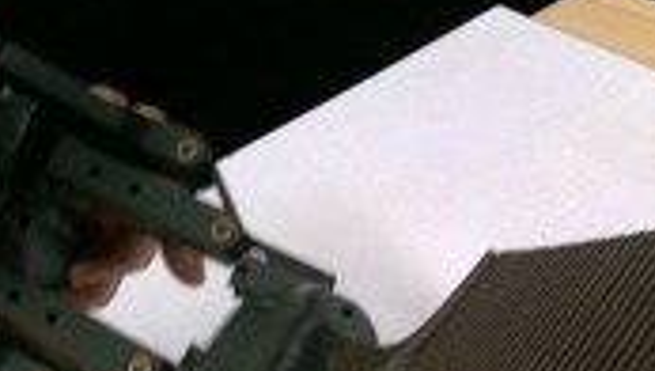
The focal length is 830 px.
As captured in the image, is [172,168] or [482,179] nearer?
[172,168]

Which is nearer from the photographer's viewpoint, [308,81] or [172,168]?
[172,168]

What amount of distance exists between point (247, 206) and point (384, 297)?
14.7 centimetres

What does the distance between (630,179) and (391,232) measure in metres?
0.142

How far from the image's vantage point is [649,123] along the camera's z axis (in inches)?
19.28

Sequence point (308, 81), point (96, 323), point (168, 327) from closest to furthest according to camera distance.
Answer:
point (96, 323), point (168, 327), point (308, 81)

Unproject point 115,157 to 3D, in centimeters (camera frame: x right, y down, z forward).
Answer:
(-5.2, -0.7, 22.1)

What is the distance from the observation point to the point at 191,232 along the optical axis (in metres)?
0.208

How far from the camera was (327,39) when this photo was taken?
3.981 feet

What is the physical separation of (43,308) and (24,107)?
0.159 ft

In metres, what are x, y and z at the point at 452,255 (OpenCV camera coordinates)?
(0.070, 0.039, 0.453)

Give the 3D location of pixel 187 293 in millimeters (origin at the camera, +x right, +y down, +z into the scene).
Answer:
(-82, 65, 505)

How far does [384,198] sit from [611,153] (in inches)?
5.56

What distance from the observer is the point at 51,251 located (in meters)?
0.261

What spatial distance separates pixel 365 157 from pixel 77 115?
35.4 centimetres

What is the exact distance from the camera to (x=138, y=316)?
0.503m

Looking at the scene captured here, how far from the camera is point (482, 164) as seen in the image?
1.673ft

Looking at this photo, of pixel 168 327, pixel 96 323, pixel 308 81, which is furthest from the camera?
pixel 308 81

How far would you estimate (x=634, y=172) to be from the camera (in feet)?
1.505

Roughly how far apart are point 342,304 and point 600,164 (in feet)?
1.031

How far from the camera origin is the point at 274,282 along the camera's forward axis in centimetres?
20.5

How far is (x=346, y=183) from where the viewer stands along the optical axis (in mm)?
542
